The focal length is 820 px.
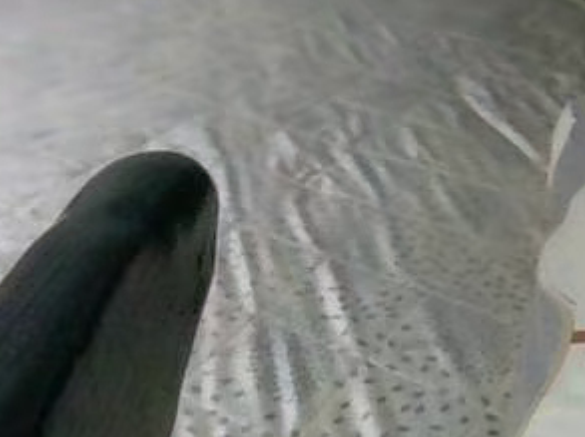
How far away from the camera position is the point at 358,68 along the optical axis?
110.3 cm

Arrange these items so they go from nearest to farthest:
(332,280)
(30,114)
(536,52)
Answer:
1. (332,280)
2. (30,114)
3. (536,52)

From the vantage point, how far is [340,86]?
1.05 m

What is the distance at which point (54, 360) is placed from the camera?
0.225 feet

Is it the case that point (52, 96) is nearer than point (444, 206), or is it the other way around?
point (444, 206)

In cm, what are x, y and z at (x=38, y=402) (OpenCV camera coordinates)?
(-1.9, 1.4, 6.6)

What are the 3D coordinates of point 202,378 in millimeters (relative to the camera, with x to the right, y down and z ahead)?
(-66, 120, 645)

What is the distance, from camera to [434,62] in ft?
3.67

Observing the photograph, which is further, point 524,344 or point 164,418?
point 524,344

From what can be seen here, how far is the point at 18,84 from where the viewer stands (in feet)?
3.52

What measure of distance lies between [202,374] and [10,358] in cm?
59.1

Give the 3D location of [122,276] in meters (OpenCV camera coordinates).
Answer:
(-0.015, 0.005, 0.078)

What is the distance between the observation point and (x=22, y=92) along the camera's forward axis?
1.06 meters

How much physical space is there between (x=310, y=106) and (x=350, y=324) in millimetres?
398

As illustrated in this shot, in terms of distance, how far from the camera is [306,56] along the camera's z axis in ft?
3.73

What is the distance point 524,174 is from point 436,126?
0.14m

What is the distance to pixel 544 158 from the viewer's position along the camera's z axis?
90.0 centimetres

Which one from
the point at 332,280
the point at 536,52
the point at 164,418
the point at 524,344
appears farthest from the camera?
the point at 536,52

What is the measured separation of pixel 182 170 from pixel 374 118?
0.90 metres

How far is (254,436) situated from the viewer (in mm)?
596

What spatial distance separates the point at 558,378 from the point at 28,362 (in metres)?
0.45

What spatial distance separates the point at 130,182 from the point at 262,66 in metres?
1.04
